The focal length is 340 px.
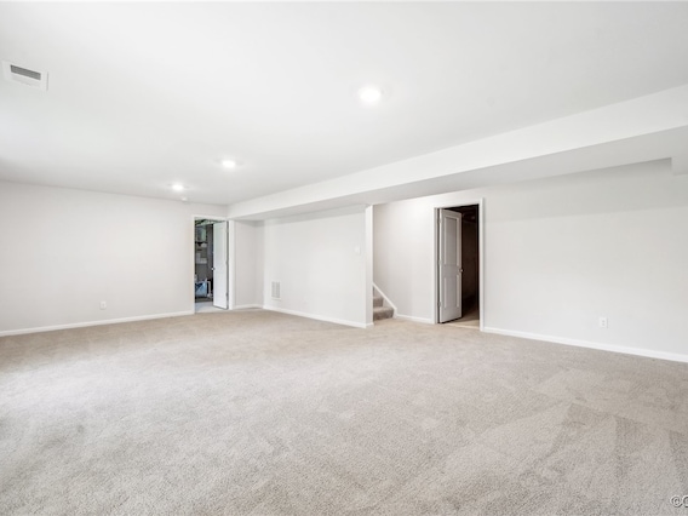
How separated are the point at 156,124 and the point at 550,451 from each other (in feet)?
12.8

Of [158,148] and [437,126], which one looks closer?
[437,126]

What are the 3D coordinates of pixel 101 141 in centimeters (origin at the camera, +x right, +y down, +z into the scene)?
(-246, -119, 355)

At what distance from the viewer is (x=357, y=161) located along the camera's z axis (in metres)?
4.12

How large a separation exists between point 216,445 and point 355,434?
872mm

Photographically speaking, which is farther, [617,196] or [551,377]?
[617,196]

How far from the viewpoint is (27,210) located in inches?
218

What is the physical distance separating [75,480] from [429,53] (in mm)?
3048

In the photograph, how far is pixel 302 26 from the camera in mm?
1778

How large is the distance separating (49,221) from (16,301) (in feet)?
4.32

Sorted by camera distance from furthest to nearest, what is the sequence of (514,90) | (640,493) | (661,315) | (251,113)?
(661,315)
(251,113)
(514,90)
(640,493)

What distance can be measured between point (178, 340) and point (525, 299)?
16.3ft

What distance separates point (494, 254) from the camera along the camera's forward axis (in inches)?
200

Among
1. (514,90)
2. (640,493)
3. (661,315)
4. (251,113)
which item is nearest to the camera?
(640,493)

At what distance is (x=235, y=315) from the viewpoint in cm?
699

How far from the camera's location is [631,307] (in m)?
3.89

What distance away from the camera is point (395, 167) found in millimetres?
4135

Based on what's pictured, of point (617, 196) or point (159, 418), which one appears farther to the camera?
point (617, 196)

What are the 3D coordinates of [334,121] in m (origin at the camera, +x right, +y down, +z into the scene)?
(-0.07, -1.19, 2.96)

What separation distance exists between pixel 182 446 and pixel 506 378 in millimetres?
2751

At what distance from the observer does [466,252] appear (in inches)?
344

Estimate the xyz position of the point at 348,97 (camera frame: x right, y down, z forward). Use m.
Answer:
(0.04, -1.20, 2.52)

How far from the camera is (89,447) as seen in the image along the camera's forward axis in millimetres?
2147
